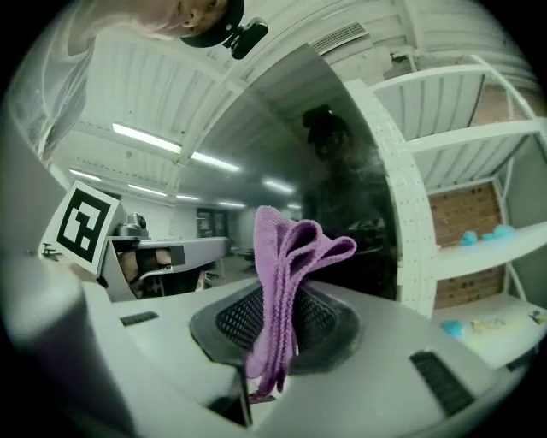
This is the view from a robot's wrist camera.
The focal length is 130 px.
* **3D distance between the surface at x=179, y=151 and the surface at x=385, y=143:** 8.0 feet
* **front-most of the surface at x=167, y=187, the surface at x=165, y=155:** the surface at x=165, y=155
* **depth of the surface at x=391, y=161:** 1.1 feet
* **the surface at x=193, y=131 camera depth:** 5.6 feet
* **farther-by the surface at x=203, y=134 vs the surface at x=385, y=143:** 4.8 feet
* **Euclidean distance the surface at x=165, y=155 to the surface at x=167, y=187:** 7.0 feet
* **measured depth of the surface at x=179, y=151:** 5.4 feet
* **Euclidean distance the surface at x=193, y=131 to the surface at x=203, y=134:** 0.6 feet
